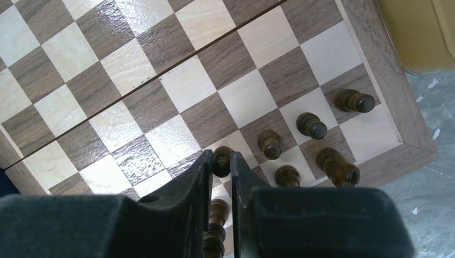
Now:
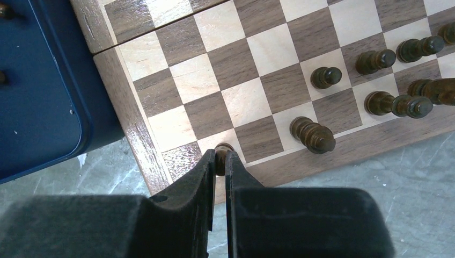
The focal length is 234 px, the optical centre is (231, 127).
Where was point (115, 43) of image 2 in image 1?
[22, 156]
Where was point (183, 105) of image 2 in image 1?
hidden
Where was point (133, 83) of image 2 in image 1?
[49, 190]
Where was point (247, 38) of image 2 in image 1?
[145, 134]
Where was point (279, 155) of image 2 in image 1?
hidden
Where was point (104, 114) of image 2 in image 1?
hidden
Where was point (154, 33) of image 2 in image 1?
[56, 142]
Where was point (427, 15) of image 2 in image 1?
[319, 84]
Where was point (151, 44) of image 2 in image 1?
[56, 154]
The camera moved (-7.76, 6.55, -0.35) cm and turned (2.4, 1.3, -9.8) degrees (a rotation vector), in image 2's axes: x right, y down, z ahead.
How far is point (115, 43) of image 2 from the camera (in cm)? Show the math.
Match in image 1: (22, 156)
Lens distortion: small
Without the rotation = (22, 156) rotated by (-2.4, -1.3, 9.8) degrees = (9, 129)
Shift in x = 9 - 115 = -106 px
Pixels from centre = 9 - 231 = -222 px
Depth = (focal length * move right - pixels from centre * move ahead) / shift = (234 * (-7.76) - (-222) * (-0.35)) / (-106) = (-1815.84 - 77.7) / (-106) = -1893.54 / (-106) = 17.9 cm
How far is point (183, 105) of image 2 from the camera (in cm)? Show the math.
Match in image 1: hidden, so can't triangulate
Depth by eye ~ 17.9 cm
